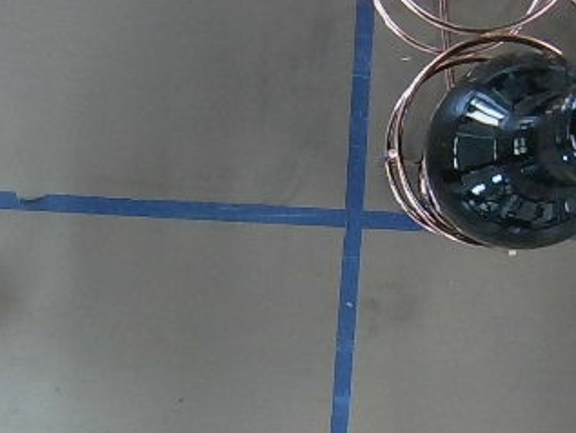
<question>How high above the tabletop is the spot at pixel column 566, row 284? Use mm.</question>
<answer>0</answer>
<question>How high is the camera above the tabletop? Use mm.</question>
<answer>468</answer>
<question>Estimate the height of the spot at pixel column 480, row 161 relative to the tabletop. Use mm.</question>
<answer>174</answer>
